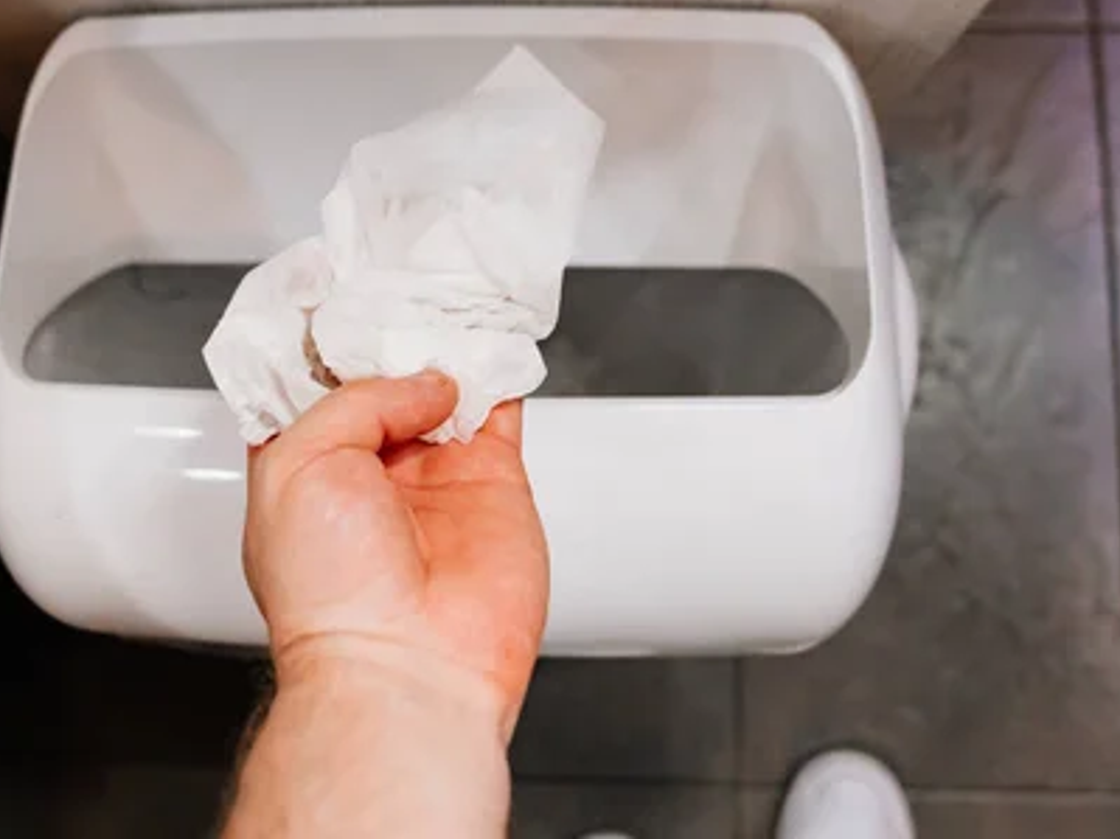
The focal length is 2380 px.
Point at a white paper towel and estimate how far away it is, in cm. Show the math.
Location: (422, 259)
Edge pixels: (240, 419), (593, 113)
Apparent size = sqrt((593 - 240)^2 + (419 - 113)^2) = 467 px
Real size: about 13.5 cm
Distance = focal length * real size / apparent size = 2380 * 13.5 / 467 = 68.8 cm
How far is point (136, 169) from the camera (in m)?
0.887
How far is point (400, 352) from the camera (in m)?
0.672
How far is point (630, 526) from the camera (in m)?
0.769
